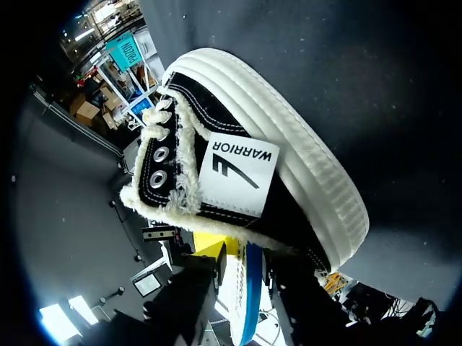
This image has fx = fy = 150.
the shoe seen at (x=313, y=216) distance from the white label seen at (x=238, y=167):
45 millimeters.
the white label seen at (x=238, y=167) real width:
34 millimeters.
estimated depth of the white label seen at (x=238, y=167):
69 millimeters.
